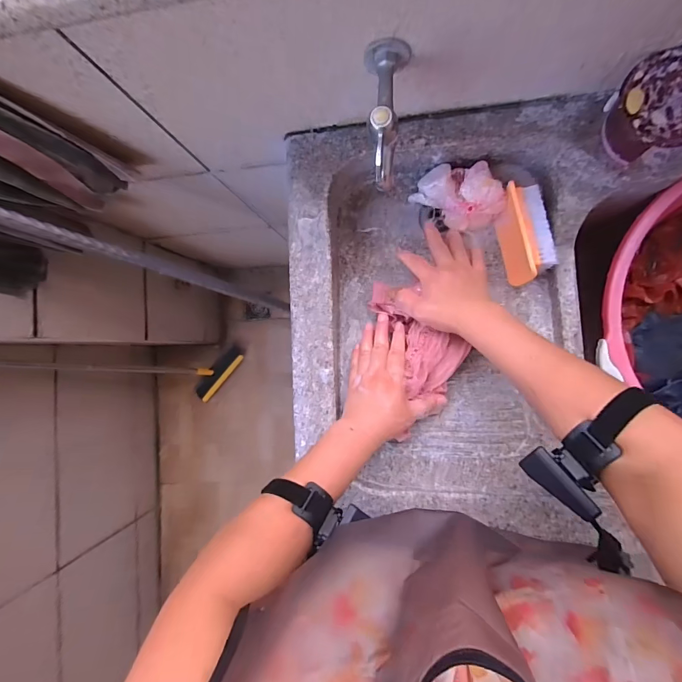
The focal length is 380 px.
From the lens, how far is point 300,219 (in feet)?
1.735

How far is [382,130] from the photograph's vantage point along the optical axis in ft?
1.156

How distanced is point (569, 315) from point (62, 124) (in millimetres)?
698

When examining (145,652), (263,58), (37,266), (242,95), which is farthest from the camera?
(37,266)

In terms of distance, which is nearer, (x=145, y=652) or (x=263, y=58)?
(x=145, y=652)

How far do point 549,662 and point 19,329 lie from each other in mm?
845

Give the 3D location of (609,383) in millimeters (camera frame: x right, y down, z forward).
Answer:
(237, 38, 333)

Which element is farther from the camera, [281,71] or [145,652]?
[281,71]

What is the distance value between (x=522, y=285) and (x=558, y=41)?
0.277 meters

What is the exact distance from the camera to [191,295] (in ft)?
3.903

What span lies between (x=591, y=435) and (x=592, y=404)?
0.026 m

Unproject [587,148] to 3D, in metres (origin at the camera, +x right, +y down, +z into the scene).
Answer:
(0.308, -0.240, 0.470)

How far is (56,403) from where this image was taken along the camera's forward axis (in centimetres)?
103.2

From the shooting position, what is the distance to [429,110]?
49.2 centimetres

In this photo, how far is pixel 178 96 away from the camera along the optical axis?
45.6 centimetres

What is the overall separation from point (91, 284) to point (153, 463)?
836 millimetres

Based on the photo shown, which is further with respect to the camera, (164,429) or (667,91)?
(164,429)

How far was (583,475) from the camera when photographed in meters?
0.333

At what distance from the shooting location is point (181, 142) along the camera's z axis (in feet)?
1.790

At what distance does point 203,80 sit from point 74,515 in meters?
1.186

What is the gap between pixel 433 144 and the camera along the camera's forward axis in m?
0.502

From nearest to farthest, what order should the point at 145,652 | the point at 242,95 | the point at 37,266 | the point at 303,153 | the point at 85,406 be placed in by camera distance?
the point at 145,652
the point at 242,95
the point at 303,153
the point at 37,266
the point at 85,406

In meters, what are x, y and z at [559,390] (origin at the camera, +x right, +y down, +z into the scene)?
(0.202, 0.046, 0.348)
